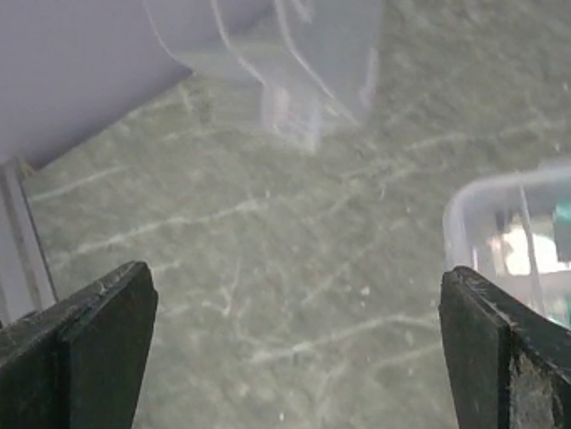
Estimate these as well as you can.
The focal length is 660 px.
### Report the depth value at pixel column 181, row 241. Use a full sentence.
The camera is separated from pixel column 181, row 241 by 54 cm.

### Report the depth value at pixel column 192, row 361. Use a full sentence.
The camera is separated from pixel column 192, row 361 by 48 cm.

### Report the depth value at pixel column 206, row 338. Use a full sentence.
The camera is separated from pixel column 206, row 338 by 49 cm.

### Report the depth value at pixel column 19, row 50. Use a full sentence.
The camera is separated from pixel column 19, row 50 by 59 cm.

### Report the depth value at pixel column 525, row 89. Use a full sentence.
The camera is separated from pixel column 525, row 89 by 51 cm.

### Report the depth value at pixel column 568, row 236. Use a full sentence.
The camera is separated from pixel column 568, row 236 by 31 cm.

